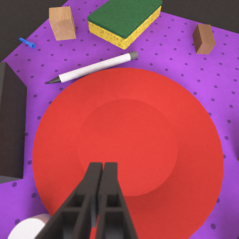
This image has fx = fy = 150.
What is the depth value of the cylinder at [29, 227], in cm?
I'd estimate 11.0 centimeters.
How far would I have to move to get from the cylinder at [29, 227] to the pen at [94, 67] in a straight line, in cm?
Approximately 17.4 centimeters.
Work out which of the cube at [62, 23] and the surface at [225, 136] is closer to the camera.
I'd say the surface at [225, 136].
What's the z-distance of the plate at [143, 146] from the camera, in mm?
Somewhere near 161 millimeters.
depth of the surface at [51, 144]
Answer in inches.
About 5.9 inches from the camera.
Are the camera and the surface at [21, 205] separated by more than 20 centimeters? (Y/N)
N
